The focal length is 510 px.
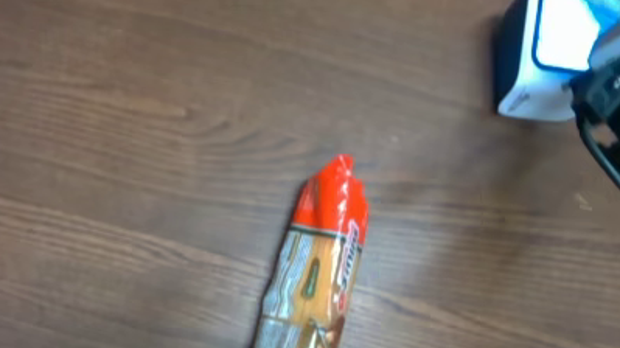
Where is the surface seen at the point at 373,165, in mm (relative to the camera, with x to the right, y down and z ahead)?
(62, -8, 490)

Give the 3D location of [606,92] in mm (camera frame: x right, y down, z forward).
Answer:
(174, -48, 290)

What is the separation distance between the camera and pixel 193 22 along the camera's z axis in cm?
50.6

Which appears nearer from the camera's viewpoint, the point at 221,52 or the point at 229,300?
the point at 229,300

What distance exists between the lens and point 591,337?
471 millimetres

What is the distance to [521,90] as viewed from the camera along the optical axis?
0.48 m

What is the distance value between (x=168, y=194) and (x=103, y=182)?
0.184 ft

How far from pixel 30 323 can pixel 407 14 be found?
461 mm

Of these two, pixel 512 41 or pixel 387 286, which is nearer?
pixel 387 286

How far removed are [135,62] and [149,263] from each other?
0.617 feet

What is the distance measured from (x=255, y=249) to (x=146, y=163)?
123mm

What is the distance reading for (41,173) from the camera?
1.451 feet

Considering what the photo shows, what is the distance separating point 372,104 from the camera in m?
0.51

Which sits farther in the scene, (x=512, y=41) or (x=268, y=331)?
(x=512, y=41)

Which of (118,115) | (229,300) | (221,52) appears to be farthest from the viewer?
(221,52)

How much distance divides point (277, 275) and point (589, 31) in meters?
0.38

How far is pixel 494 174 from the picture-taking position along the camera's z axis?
1.663ft

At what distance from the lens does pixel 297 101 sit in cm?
49.7

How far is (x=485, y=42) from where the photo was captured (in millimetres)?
551

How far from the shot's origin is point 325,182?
1.387 ft

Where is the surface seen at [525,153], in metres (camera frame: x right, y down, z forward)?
(0.226, -0.022, 0.520)

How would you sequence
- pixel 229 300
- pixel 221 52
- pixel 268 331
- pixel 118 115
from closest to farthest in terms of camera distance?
1. pixel 268 331
2. pixel 229 300
3. pixel 118 115
4. pixel 221 52

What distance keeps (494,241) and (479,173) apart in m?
0.07
